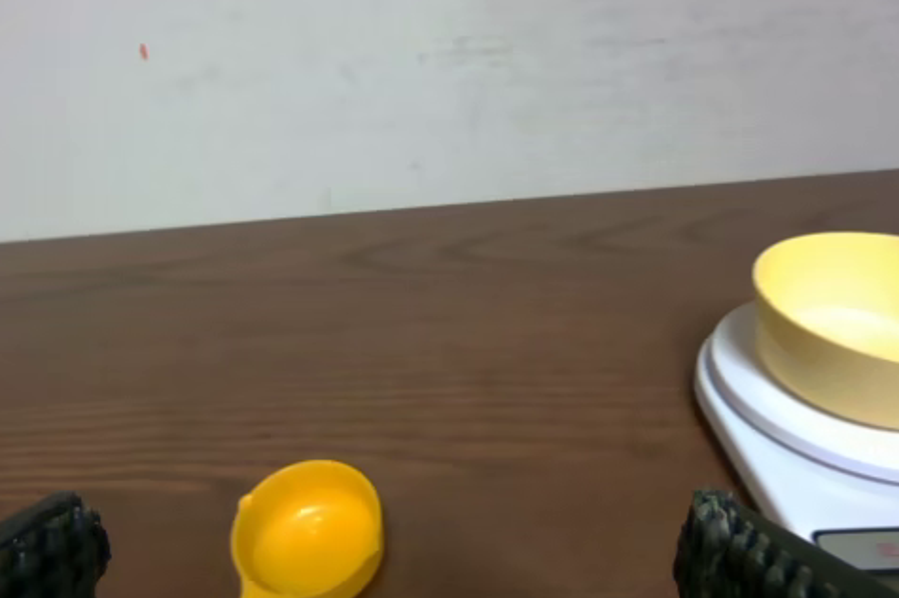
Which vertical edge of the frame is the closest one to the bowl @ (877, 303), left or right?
right
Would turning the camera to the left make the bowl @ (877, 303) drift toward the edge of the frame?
yes
